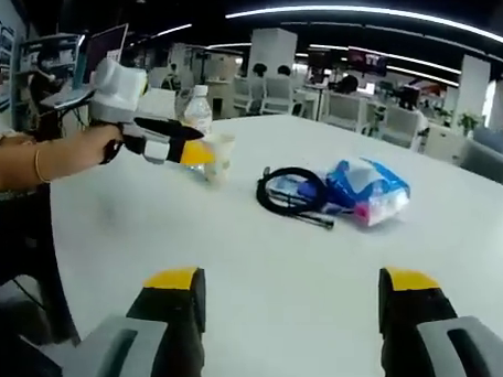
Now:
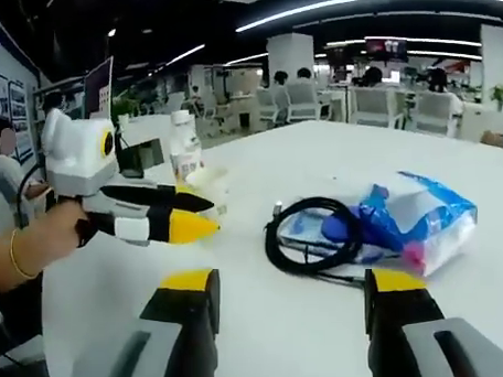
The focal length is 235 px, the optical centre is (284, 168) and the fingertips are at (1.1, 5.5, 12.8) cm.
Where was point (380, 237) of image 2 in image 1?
[339, 198]
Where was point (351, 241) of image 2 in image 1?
[319, 199]
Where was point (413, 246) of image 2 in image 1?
[362, 204]
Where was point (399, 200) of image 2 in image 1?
[356, 171]
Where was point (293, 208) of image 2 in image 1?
[279, 172]
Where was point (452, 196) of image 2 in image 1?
[393, 176]
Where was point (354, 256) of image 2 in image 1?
[321, 207]
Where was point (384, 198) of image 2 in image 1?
[345, 170]
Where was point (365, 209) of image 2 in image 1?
[331, 179]
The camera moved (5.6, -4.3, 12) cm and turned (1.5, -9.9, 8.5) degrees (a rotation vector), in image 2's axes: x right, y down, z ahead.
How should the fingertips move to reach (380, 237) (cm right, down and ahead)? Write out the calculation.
In image 1: (339, 198)
Lens distortion: too large to triangulate
Depth ≈ 25.9 cm
Right of the camera ≈ 11.6 cm
Down from the camera ≈ 8.3 cm
Offset = (right, down, depth) - fingertips = (11.6, 8.3, 25.9) - (1.1, 5.5, 12.8) = (10.5, 2.8, 13.1) cm
Would closing now pinch that exact spot? no
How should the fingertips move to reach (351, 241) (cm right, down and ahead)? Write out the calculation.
In image 1: (319, 199)
Lens distortion: too large to triangulate
Depth ≈ 27.5 cm
Right of the camera ≈ 8.4 cm
Down from the camera ≈ 9.1 cm
Offset = (right, down, depth) - fingertips = (8.4, 9.1, 27.5) - (1.1, 5.5, 12.8) = (7.3, 3.6, 14.7) cm
Would closing now pinch that exact spot? no
